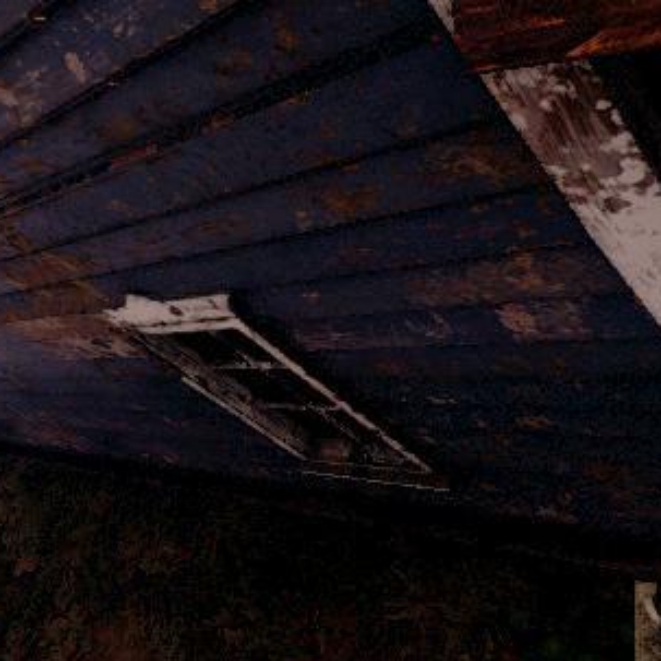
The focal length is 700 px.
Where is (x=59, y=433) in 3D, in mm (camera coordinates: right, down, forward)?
(-2452, 885, 6443)

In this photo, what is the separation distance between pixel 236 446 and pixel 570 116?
3661 millimetres

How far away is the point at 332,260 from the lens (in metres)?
2.08

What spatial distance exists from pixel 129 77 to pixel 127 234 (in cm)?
84

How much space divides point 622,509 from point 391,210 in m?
2.09

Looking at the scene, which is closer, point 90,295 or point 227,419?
point 90,295

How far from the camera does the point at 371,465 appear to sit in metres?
3.75

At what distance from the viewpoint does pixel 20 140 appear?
2.08m

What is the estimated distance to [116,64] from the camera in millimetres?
1579

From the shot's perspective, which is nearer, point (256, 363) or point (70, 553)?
point (256, 363)

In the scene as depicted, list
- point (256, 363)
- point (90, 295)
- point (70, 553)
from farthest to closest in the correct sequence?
point (70, 553) > point (256, 363) > point (90, 295)

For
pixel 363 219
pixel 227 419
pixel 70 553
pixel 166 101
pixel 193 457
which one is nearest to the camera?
pixel 166 101

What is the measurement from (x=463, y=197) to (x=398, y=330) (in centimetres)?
81

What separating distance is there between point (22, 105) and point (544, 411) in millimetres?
1971

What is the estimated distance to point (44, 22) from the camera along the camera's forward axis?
1554 millimetres

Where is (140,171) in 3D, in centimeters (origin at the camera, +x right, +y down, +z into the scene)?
(-55, -47, 197)

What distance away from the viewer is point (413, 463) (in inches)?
141

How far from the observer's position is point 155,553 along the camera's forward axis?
7.79 metres

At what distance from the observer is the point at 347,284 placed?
219cm

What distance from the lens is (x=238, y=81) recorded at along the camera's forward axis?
1523 millimetres

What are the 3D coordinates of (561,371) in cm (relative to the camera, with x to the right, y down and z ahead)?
(72, 11, 221)

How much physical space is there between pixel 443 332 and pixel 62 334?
2.30m

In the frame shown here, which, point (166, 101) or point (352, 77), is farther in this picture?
point (166, 101)
